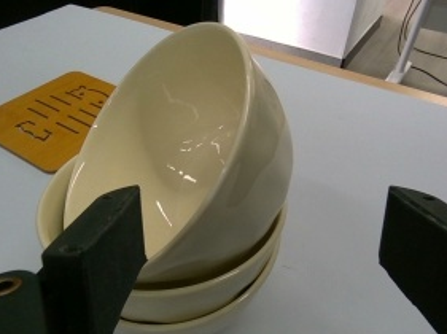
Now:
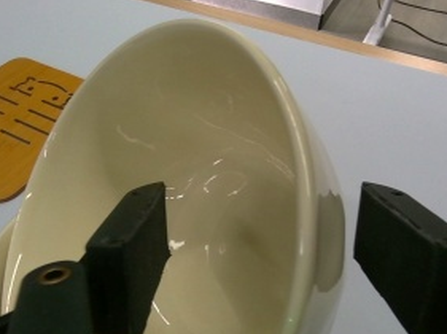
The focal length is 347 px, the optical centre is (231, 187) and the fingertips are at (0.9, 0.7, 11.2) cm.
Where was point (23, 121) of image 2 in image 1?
[74, 117]
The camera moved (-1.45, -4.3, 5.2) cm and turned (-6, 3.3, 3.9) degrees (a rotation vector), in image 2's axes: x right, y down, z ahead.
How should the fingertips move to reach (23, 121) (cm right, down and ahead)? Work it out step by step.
Match in image 1: (74, 117)
Lens distortion: small
With the camera's turn undone = (74, 117) rotated by (6, -3.3, -3.9) degrees = (39, 88)
Shift in y = 88 − 121 = -33 px
Pixels from centre = 88 − 187 = -99 px
Depth = (focal length × move down − pixels from centre × move ahead) / shift = (347 × (-4.3) − (-99) × 5.2) / (-33) = (-1492.1 − (-514.8)) / (-33) = -977.3 / (-33) = 29.6 cm
Right of the camera ≈ -18.0 cm
Down from the camera ≈ -5.6 cm
Offset = (right, down, depth) − fingertips = (-18.0, -5.6, 29.6) − (0.9, 0.7, 11.2) = (-18.9, -6.3, 18.4) cm
Between the fingers? no
